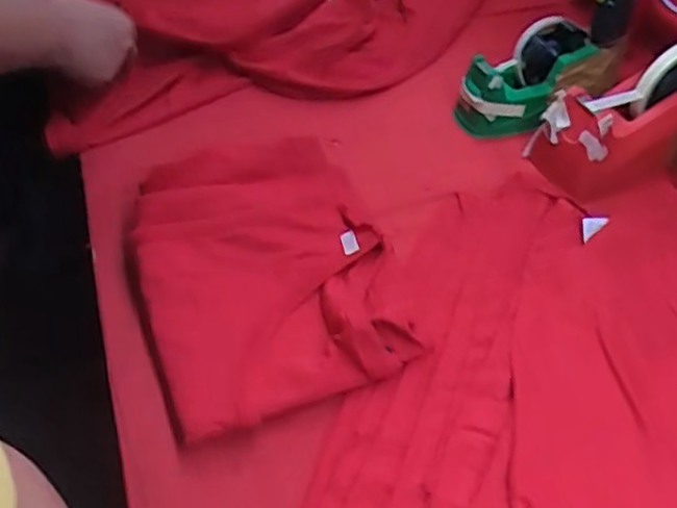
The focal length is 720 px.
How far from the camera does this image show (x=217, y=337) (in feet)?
1.87

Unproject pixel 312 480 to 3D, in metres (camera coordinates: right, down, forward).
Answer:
(-0.018, 0.157, 0.502)

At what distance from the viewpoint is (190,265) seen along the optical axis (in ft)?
1.95

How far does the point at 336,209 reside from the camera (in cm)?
63.7

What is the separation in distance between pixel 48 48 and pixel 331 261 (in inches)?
15.64

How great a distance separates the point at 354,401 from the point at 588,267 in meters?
0.24

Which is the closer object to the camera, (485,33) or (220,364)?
(220,364)

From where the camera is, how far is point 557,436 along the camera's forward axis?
0.52 meters

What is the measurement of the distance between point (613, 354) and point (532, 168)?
0.696 ft

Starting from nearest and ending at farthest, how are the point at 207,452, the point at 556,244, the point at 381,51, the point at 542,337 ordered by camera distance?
the point at 207,452
the point at 542,337
the point at 556,244
the point at 381,51

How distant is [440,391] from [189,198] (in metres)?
0.27

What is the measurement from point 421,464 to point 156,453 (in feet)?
0.61

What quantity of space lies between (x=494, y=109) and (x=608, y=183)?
13.3 cm

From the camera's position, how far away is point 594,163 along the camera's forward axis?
0.67 m

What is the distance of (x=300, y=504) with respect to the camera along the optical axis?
0.49 m

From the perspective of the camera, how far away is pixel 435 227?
2.170ft

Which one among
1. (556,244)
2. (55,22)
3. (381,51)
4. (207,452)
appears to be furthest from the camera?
(381,51)

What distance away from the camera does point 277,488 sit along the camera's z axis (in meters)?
0.50

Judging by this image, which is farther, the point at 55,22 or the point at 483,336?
the point at 55,22

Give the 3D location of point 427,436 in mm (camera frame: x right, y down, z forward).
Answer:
(64, 132, 520)

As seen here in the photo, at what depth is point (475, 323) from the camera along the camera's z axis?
586mm

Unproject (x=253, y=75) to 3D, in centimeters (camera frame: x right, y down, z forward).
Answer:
(-9.2, -19.4, 78.5)

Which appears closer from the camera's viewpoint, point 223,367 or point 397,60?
point 223,367
